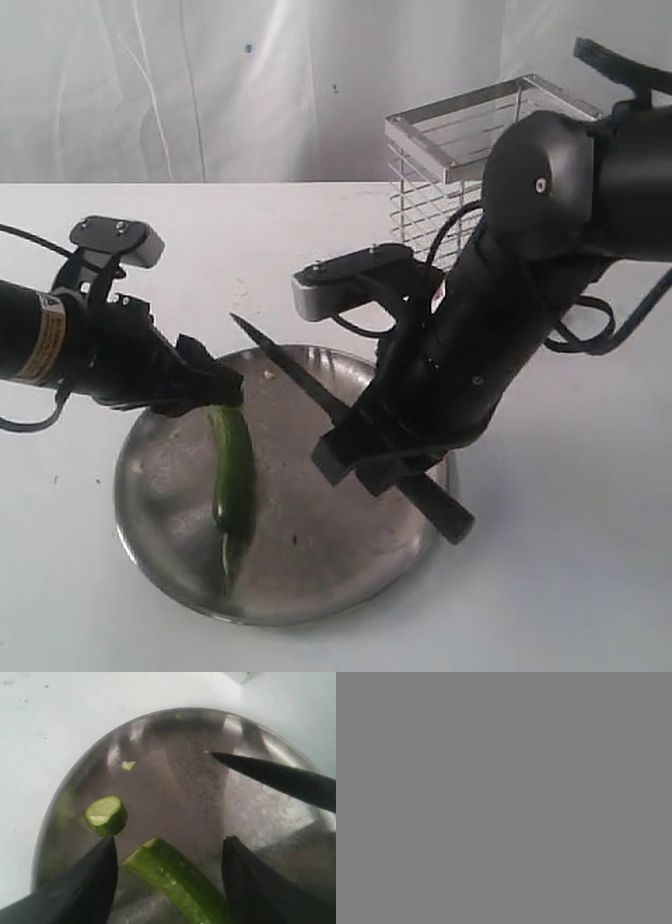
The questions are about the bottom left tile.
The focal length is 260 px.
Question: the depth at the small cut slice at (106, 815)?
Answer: 17.2cm

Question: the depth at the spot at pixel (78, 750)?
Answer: 19.6cm

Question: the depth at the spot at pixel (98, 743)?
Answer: 19.8cm

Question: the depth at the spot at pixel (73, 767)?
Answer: 18.9cm

